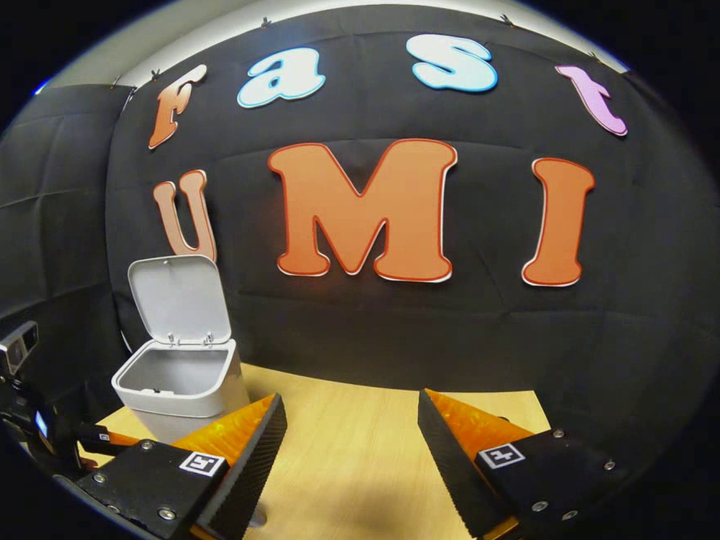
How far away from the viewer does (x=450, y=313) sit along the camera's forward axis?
1.824ft

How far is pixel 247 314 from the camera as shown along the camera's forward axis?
26.02 inches

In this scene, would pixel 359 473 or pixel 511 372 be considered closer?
pixel 359 473

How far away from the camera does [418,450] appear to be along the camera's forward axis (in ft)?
1.576

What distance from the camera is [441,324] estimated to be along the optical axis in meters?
0.570

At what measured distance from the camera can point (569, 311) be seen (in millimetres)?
489

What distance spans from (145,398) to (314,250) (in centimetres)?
46.1

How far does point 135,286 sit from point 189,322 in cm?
13.5

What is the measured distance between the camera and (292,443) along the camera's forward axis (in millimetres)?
499

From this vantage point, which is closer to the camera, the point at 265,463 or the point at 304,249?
the point at 265,463

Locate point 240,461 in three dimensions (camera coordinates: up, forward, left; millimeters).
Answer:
(-80, 67, 43)

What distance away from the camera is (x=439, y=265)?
52.2 cm

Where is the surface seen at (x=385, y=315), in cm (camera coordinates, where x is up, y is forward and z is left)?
(-11.5, 58.8, -5.8)

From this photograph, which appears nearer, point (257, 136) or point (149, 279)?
point (149, 279)

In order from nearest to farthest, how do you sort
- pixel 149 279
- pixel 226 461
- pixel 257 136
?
pixel 226 461 → pixel 149 279 → pixel 257 136

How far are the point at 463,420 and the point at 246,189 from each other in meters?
0.615

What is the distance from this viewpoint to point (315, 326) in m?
0.635

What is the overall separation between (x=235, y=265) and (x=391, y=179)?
43.5 centimetres

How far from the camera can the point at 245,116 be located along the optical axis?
49.4 centimetres

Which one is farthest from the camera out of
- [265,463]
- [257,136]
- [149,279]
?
[257,136]

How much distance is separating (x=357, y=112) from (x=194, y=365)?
67.6 centimetres

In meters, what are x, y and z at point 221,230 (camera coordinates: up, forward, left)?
(0.117, 0.598, 0.343)

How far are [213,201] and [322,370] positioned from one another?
59.2cm
